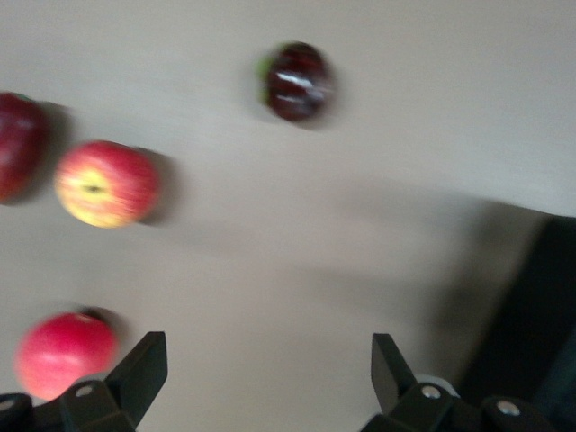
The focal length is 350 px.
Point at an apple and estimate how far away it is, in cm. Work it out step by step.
Pixel: (106, 183)
Endpoints: (96, 226), (117, 144)
Apparent span = √((117 - 96)² + (226 - 144)²) = 85 px
Actual span ≈ 6.9 cm
Distance = focal length × actual span / apparent span = 350 × 6.9 / 85 = 28.4 cm
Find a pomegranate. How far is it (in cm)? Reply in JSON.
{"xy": [63, 355], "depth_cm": 30.5}
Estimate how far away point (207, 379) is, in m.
0.369
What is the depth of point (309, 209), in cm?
33.2
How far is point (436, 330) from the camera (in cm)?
34.4
